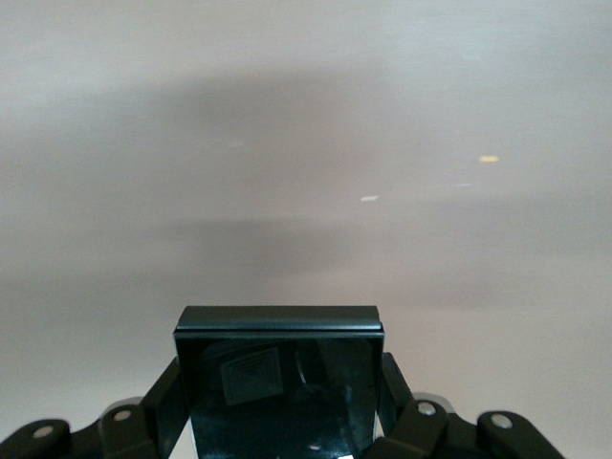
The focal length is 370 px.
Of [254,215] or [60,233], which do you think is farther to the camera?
[60,233]

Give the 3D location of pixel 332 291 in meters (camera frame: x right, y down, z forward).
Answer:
(0.019, 0.048, 0.298)

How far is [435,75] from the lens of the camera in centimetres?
22.7

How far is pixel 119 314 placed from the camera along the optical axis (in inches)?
12.85

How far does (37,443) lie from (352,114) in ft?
0.720

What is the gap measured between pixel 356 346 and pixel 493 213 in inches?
7.13

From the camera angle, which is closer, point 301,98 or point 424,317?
point 301,98

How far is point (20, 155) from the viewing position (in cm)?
27.2

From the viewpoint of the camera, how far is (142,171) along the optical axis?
270 mm

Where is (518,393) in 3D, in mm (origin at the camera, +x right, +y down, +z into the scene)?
(186, 144, 324)

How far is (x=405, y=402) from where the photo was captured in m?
0.115

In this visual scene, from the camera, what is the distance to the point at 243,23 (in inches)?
8.84

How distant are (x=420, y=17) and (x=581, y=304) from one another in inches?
9.56

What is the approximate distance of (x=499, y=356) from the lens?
310 millimetres

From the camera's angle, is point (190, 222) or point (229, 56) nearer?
point (229, 56)

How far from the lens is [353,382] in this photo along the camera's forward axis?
136 mm

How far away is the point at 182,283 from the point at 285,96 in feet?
0.566
